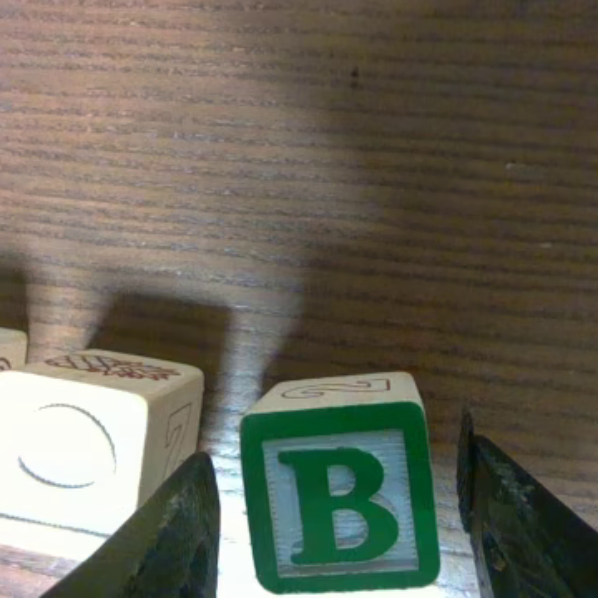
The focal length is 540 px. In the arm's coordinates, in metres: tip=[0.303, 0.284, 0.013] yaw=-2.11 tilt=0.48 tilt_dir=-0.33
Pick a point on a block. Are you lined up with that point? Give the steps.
Block: pixel (336, 449)
Where the gripper would land: (324, 494)
Gap right in the image ≈ 0.003 m
Gap up in the image ≈ 0.010 m
Image right, in the arm's axes = (cos(yaw), sin(yaw)) = (cos(-2.11), sin(-2.11)) = (-0.513, -0.858)
Image up, in the arm's axes = (-sin(yaw), cos(yaw)) = (0.858, -0.513)
Move = gap right × image right + gap up × image up = 0.003 × (-0.513, -0.858) + 0.010 × (0.858, -0.513) = (0.007, -0.008) m
New position = tip + move = (0.303, 0.284) + (0.007, -0.008) = (0.310, 0.276) m
Length of the move = √(0.007² + (-0.008)²) = 0.011 m
Lined up (within 0.02 m)? 0.011 < 0.02, so yes
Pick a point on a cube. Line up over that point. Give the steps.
Cube: pixel (92, 414)
Where the gripper would land: (324, 494)
Gap right in the image ≈ -0.038 m
Gap up in the image ≈ 0.015 m
Image right, in the arm's axes = (cos(yaw), sin(yaw)) = (cos(-2.11), sin(-2.11)) = (-0.513, -0.858)
Image up, in the arm's axes = (-sin(yaw), cos(yaw)) = (0.858, -0.513)
Move = gap right × image right + gap up × image up = -0.038 × (-0.513, -0.858) + 0.015 × (0.858, -0.513) = (0.032, 0.025) m
New position = tip + move = (0.303, 0.284) + (0.032, 0.025) = (0.335, 0.309) m
Length of the move = √(0.032² + 0.025²) = 0.041 m
Already lined up (within 0.02 m)? 0.041 ≥ 0.02, so no
